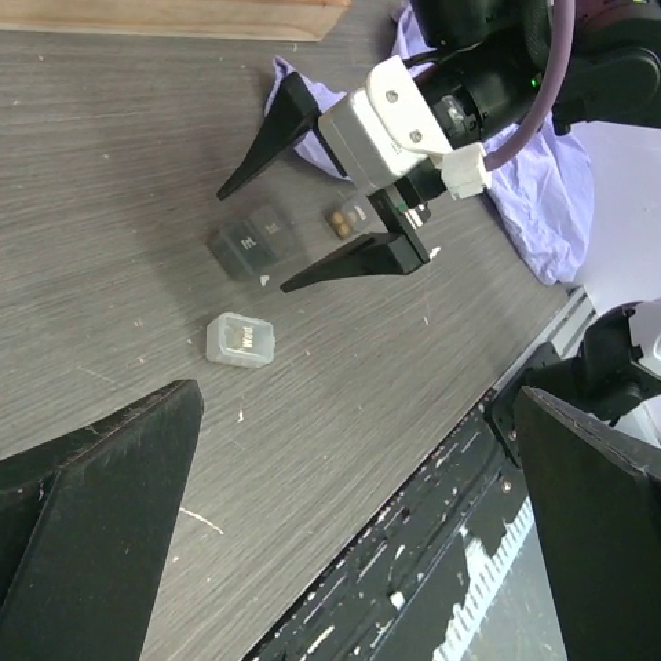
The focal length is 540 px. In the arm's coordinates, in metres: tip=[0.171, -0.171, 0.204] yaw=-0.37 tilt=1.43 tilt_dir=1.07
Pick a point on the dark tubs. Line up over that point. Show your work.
Dark tubs: pixel (249, 245)
Spot straight below the gripper: (105, 499)
Gap right in the picture ≈ 0.049 m
Gap up in the picture ≈ 0.175 m
Picture right, in the arm's axes = (cos(yaw), sin(yaw)) = (cos(-0.37), sin(-0.37)) = (0.932, -0.362)
Picture up, in the arm's axes = (-sin(yaw), cos(yaw)) = (0.362, 0.932)
Move = gap right · picture right + gap up · picture up = 0.049 · (0.932, -0.362) + 0.175 · (0.362, 0.932) = (0.109, 0.145) m
Goal = tip + move = (0.171, -0.171) + (0.109, 0.145) = (0.280, -0.026) m
Distance to move = √(0.109² + 0.145²) = 0.181 m
Lined up to begin with (within 0.02 m)? 0.181 ≥ 0.02, so no
